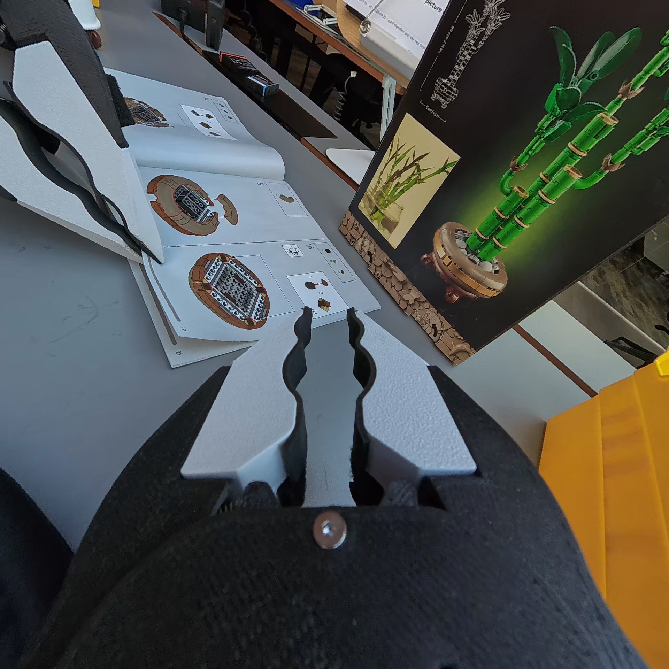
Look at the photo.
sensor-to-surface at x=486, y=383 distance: 0.259 m
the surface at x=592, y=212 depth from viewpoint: 0.162 m
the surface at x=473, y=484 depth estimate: 0.061 m
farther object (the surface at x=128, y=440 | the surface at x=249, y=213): The surface at x=249, y=213
